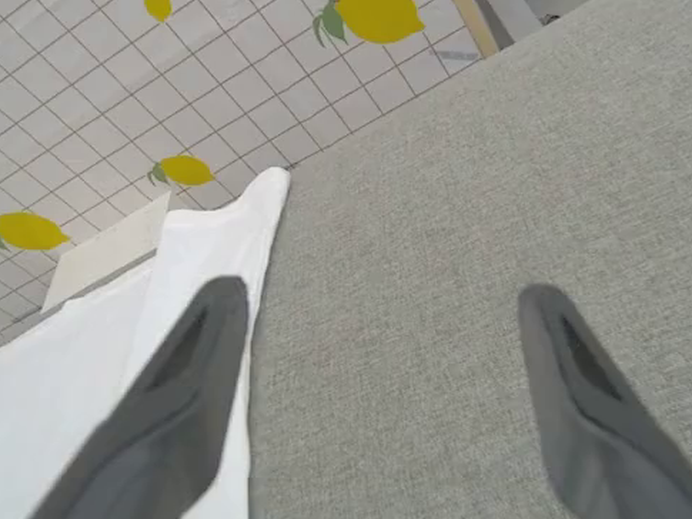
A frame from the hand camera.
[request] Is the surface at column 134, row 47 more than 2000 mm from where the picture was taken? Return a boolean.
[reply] false
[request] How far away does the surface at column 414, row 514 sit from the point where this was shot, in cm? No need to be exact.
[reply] Depth: 20 cm.
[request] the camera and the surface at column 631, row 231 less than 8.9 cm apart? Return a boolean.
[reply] false
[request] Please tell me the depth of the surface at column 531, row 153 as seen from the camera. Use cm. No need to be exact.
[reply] Somewhere near 27 cm.
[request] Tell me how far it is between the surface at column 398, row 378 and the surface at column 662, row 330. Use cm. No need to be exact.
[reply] Estimated: 8 cm.
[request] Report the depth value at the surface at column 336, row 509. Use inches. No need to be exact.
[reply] 8 in.
